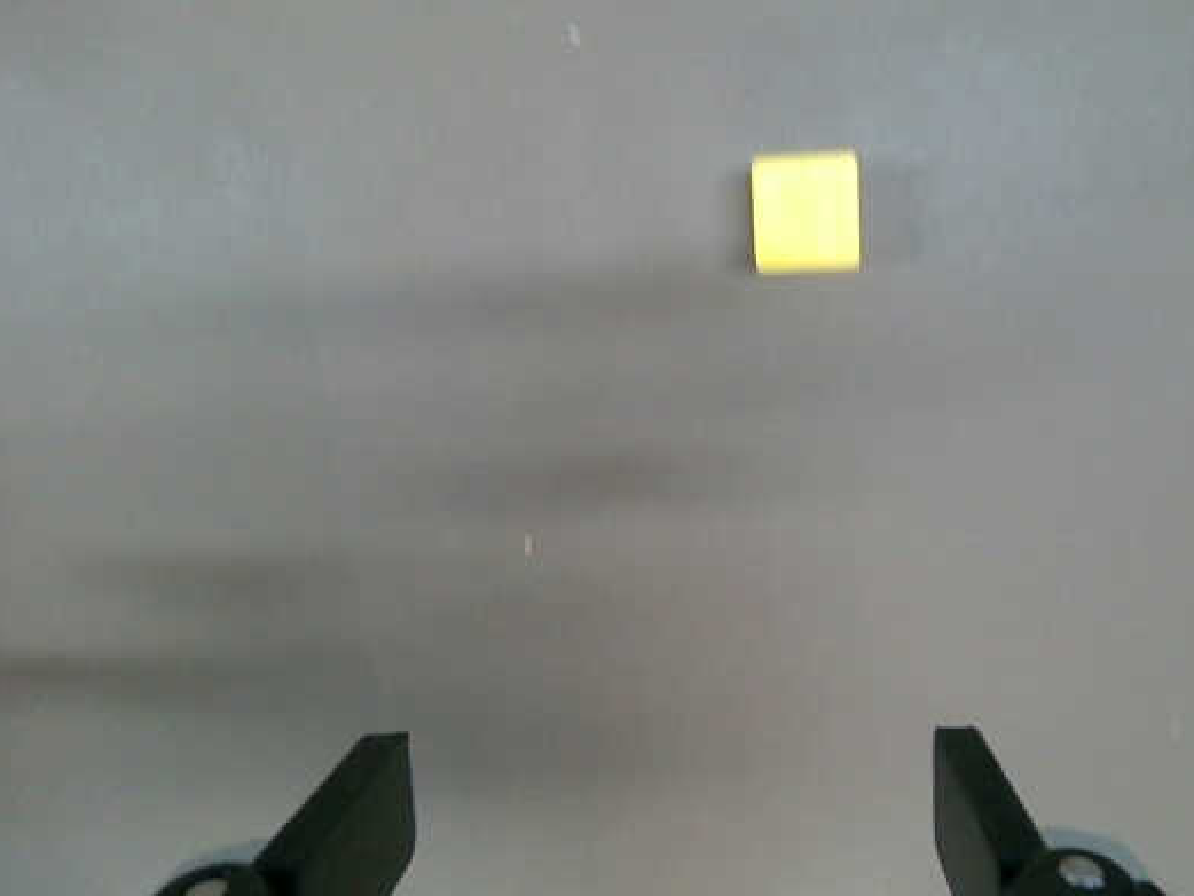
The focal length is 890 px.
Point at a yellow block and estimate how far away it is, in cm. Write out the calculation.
Position in the image: (805, 191)
Edge pixels: (804, 155), (808, 272)
Apparent span = √((808 − 804)² + (272 − 155)²) = 117 px
Physical span ≈ 5.3 cm
Depth = focal length × physical span / apparent span = 890 × 5.3 / 117 = 40.3 cm
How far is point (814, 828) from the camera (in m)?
0.539
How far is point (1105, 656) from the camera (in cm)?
50.2
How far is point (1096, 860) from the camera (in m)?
0.106
